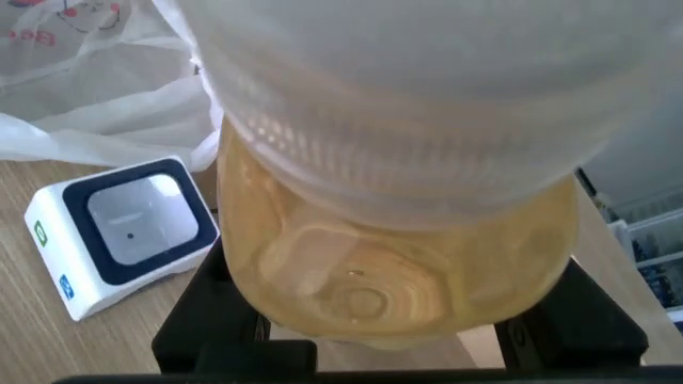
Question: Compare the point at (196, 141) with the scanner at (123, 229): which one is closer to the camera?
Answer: the scanner at (123, 229)

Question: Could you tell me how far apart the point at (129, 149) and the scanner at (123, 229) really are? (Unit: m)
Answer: Looks like 0.085 metres.

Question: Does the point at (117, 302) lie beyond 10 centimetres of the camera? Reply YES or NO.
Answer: YES

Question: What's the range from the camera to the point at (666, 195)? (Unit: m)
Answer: That's 2.561 metres.

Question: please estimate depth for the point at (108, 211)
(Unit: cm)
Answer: Close to 26.5 centimetres.

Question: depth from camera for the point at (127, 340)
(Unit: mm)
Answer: I'd estimate 286 millimetres.

